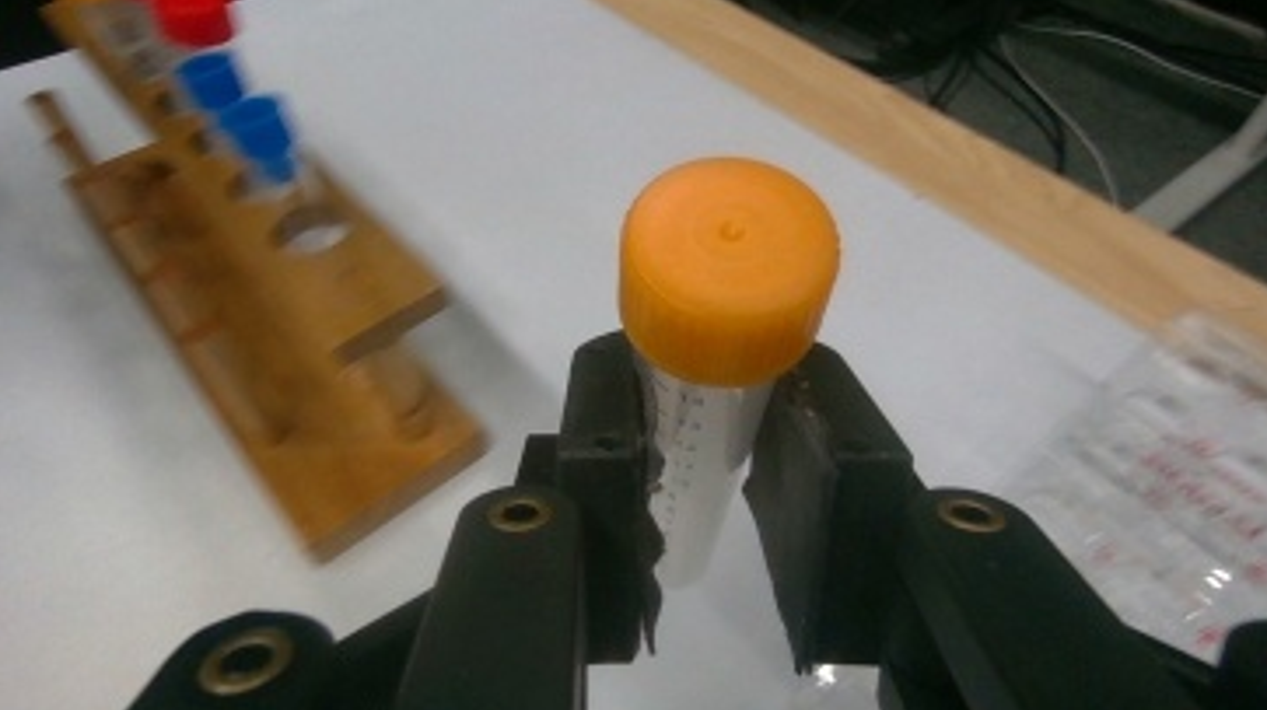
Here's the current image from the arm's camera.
With pixel columns counted from the left edge, is the centre column minus the wooden tube rack at x=285, y=288's column positive or negative?
Answer: Positive
Rotating the image by a half turn, which half holds the wooden tube rack at x=285, y=288, right or left?
Answer: Right
